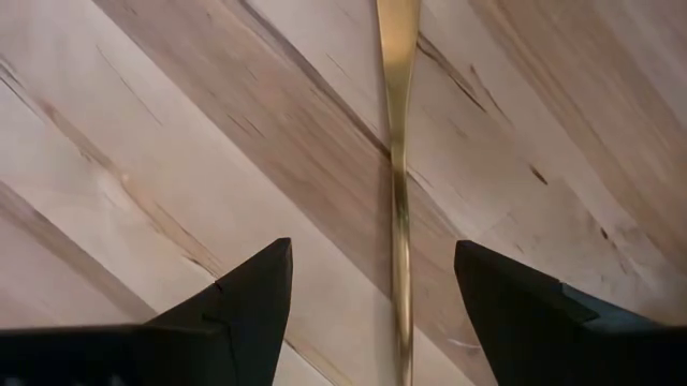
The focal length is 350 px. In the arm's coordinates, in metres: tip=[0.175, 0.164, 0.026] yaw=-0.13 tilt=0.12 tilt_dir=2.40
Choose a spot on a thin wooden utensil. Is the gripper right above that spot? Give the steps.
Thin wooden utensil: pixel (399, 161)
Where the gripper would land: (385, 212)
Offset right in the image ≈ 0.005 m
Offset up in the image ≈ 0.022 m
Image right, in the arm's axes = (cos(yaw), sin(yaw)) = (cos(-0.13), sin(-0.13)) = (0.992, -0.130)
Image up, in the arm's axes = (-sin(yaw), cos(yaw)) = (0.130, 0.992)
Move = offset right × image right + offset up × image up = 0.005 × (0.992, -0.130) + 0.022 × (0.130, 0.992) = (0.008, 0.021) m
New position = tip + move = (0.175, 0.164) + (0.008, 0.021) = (0.183, 0.185) m
Distance to move = √(0.008² + 0.021²) = 0.022 m
Lined up (within 0.02 m)? 0.022 ≥ 0.02, so no
